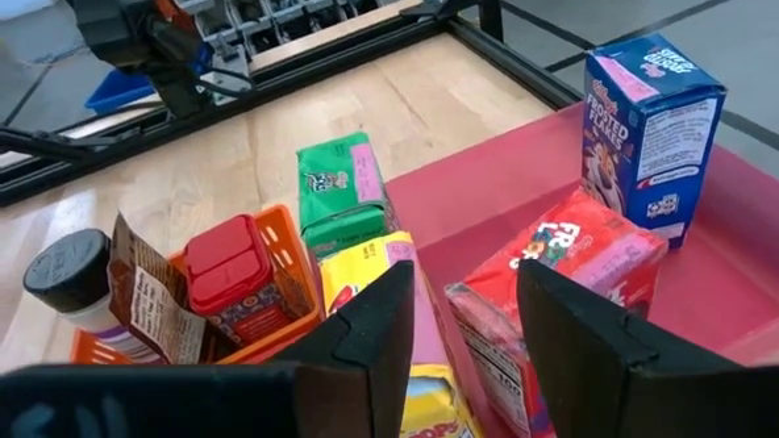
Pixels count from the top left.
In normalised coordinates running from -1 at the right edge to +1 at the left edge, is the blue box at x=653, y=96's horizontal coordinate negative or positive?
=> Negative
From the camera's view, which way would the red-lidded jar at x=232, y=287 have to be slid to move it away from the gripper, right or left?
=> Left
